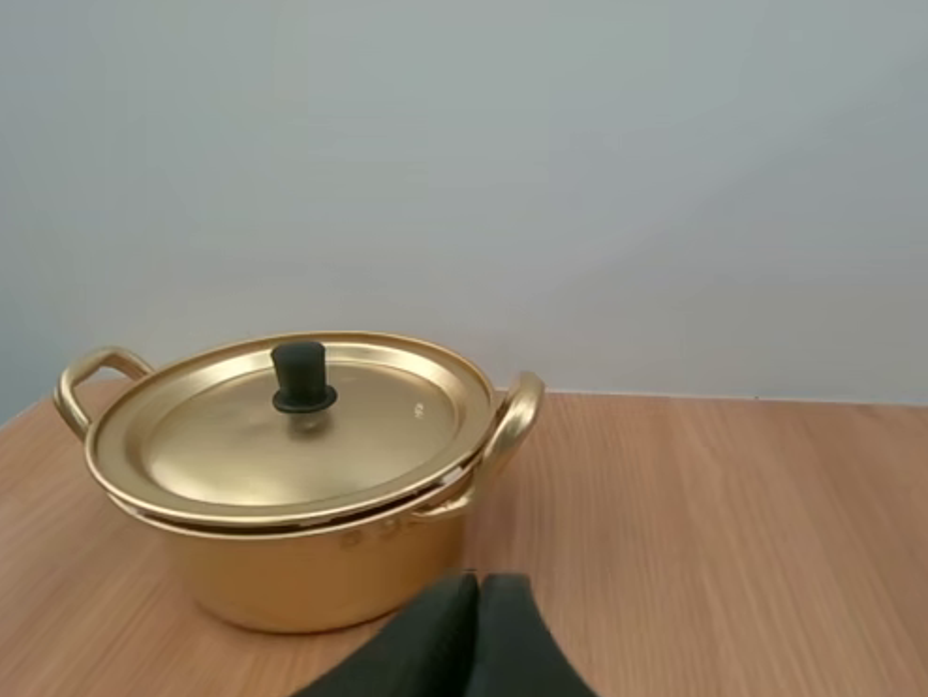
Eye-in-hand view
Considering only the image's vertical axis, the way the small black knob lies from the gold pot near (309, 472) is up.
Answer: to be horizontally centred in the photo, the gold pot near (309, 472) moves right.
For the gold pot near (309, 472) to end up where the lid near (299, 429) is, the camera-frame move is 1.3 centimetres left, 1.6 centimetres up and 2.7 centimetres forward.
To sit at the horizontal centre of the frame, the small black knob should move right.
